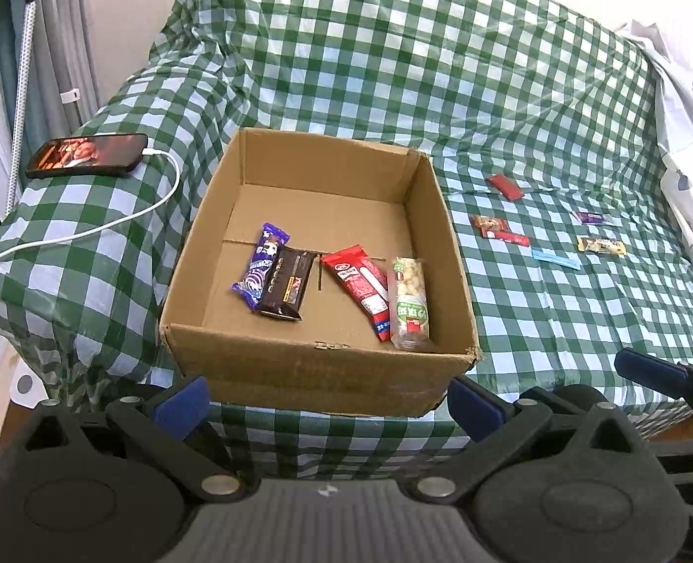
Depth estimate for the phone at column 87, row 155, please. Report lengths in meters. 0.329
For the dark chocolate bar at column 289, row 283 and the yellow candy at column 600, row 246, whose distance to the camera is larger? yellow candy
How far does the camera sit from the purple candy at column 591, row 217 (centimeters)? 69.7
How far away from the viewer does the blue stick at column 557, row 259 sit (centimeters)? 58.6
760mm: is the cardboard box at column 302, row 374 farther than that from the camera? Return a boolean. false
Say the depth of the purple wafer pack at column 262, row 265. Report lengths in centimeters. 41.7
